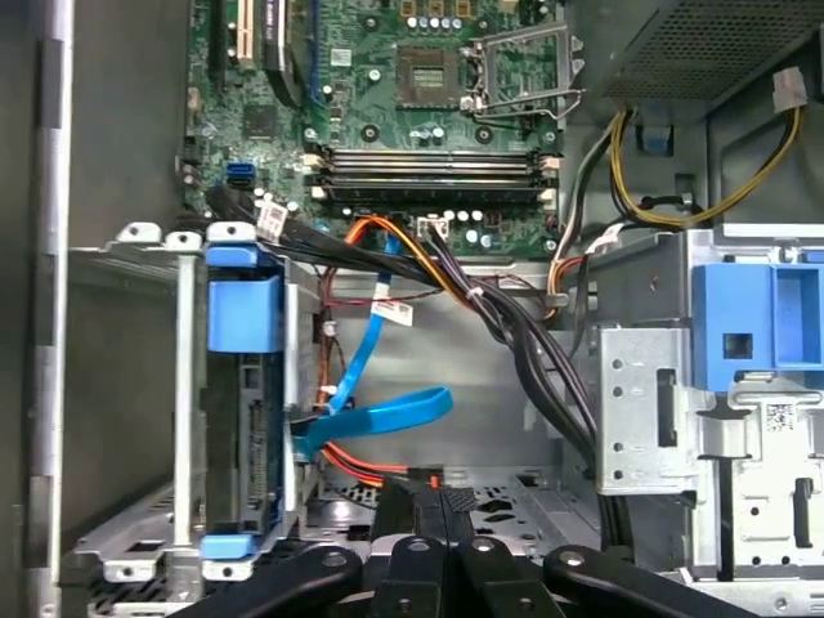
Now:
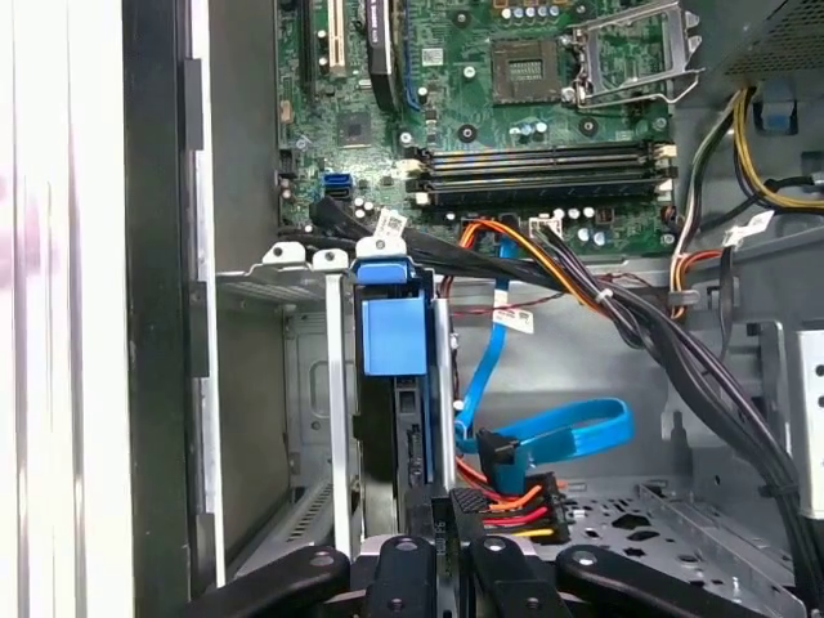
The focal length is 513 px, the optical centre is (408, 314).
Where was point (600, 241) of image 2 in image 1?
[487, 243]
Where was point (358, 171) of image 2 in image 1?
[262, 163]
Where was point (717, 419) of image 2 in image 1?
[550, 408]
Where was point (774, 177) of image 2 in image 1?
[650, 194]
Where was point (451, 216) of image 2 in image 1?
[347, 211]
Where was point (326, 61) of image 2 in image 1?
[234, 52]
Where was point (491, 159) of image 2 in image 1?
[389, 159]
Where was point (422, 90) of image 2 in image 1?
[327, 89]
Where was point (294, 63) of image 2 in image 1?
[204, 52]
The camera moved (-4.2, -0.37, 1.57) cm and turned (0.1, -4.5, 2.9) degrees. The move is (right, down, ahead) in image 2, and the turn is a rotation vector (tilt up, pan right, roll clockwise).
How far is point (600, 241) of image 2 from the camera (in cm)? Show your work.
Same point in image 1: (487, 243)
Lens distortion: small
Corrected for the turn = (487, 243) rotated by (-0.1, 4.5, -2.9) degrees = (525, 238)
Shift in x = 525 − 600 = -75 px
Pixels from centre = 525 − 408 = 117 px
Depth = (focal length × move right − pixels from centre × move ahead) / shift = (513 × (-4.2) − 117 × 1.57) / (-75) = (-2154.6 − 183.69) / (-75) = -2338.29 / (-75) = 31.2 cm
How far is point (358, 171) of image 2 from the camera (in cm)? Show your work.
Same point in image 1: (262, 163)
Lens distortion: small
Corrected for the turn = (262, 163) rotated by (-0.1, 4.5, -2.9) degrees = (298, 173)
Shift in x = 298 − 358 = -60 px
Pixels from centre = 298 − 408 = -110 px
Depth = (focal length × move right − pixels from centre × move ahead) / shift = (513 × (-4.2) − (-110) × 1.57) / (-60) = (-2154.6 − (-172.7)) / (-60) = -1981.9 / (-60) = 33.0 cm
